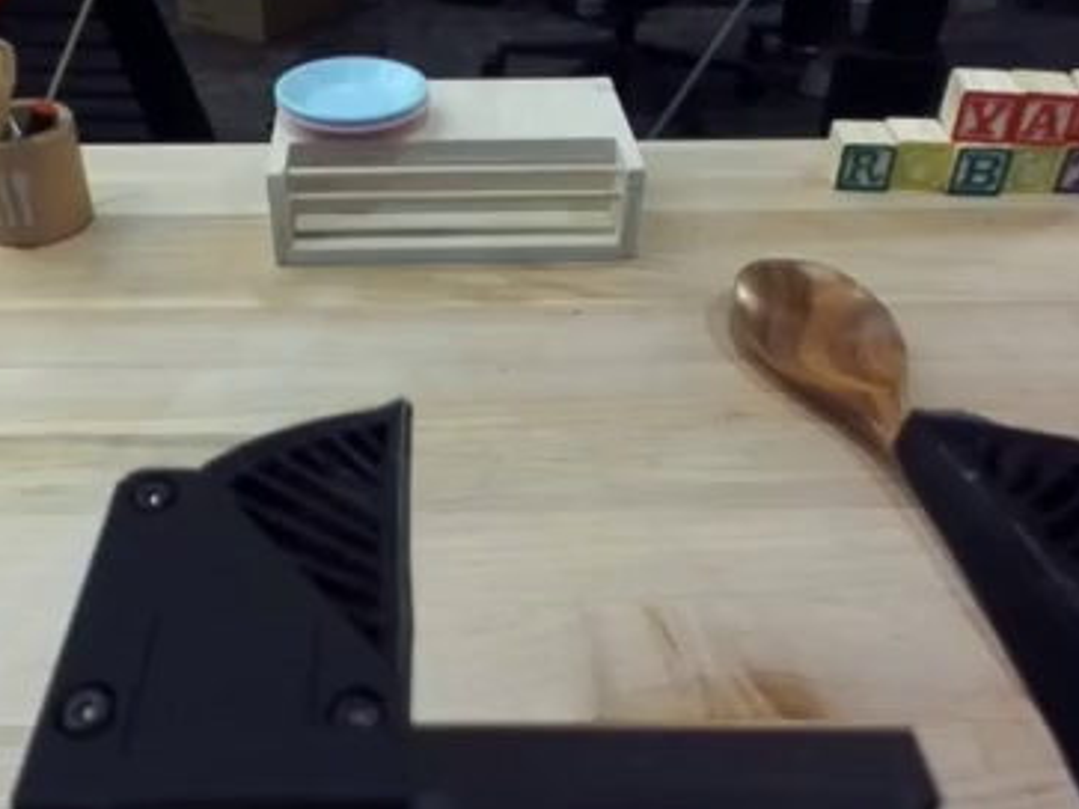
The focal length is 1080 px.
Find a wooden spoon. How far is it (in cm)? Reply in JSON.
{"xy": [812, 322], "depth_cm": 47.3}
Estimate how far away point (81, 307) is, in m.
0.520
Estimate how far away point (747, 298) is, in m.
0.489
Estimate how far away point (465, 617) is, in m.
0.368
